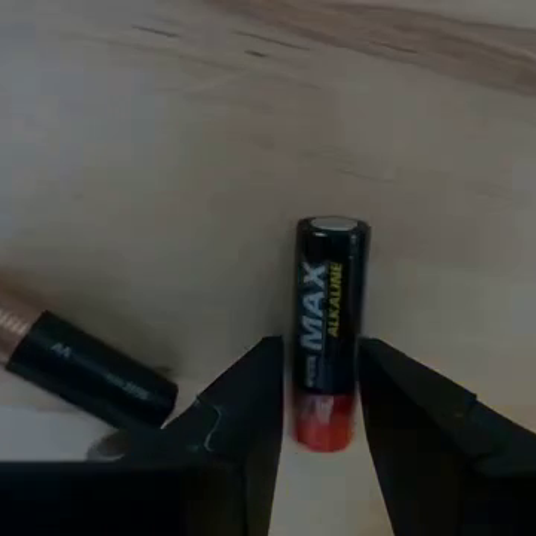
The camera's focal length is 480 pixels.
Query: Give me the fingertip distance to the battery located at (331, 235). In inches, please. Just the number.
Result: 1.3
